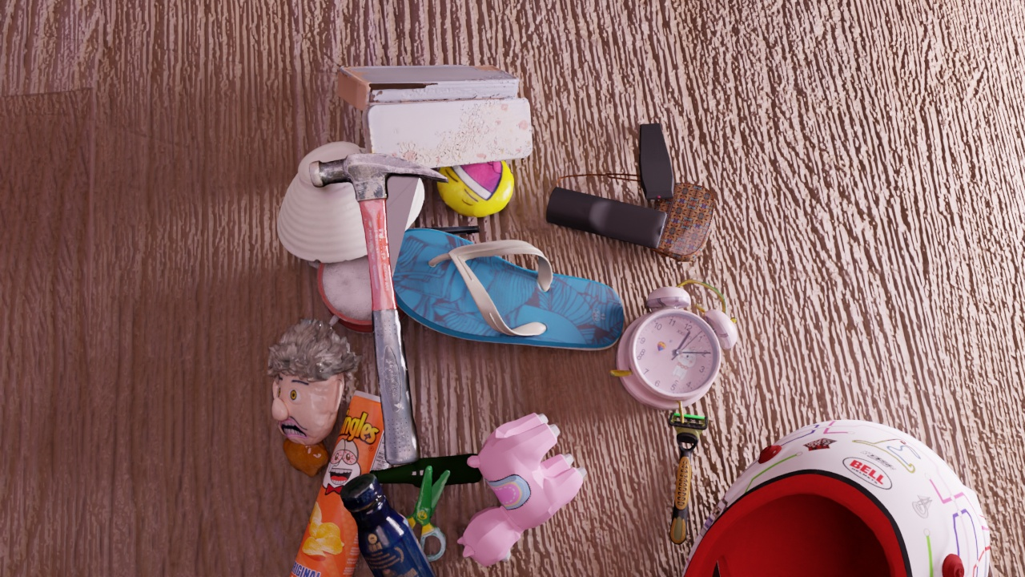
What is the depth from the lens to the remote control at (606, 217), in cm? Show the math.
Edge pixels: (548, 201), (663, 230)
Real size across the line of sight ≈ 14.2 cm
Size in the image = √((663 - 548)² + (230 - 201)²) = 119 px
Focal length ≈ 730 px
Depth = focal length × real size / size in the image = 730 × 14.2 / 119 = 87.1 cm
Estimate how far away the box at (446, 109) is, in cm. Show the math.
Edge pixels: (345, 100), (526, 99)
Real size across the line of sight ≈ 21.3 cm
Size in the image = √((526 - 345)² + (100 - 99)²) = 181 px
Depth = focal length × real size / size in the image = 730 × 21.3 / 181 = 85.9 cm
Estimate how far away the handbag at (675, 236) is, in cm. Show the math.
Edge pixels: (558, 180), (715, 208)
Real size across the line of sight ≈ 19.5 cm
Size in the image = √((715 - 558)² + (208 - 180)²) = 159 px
Depth = focal length × real size / size in the image = 730 × 19.5 / 159 = 89.5 cm
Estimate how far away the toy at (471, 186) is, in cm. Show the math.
Edge pixels: (437, 189), (514, 189)
Real size across the line of sight ≈ 9.4 cm
Size in the image = 514 - 437 = 77 px
Depth = focal length × real size / size in the image = 730 × 9.4 / 77 = 89.1 cm
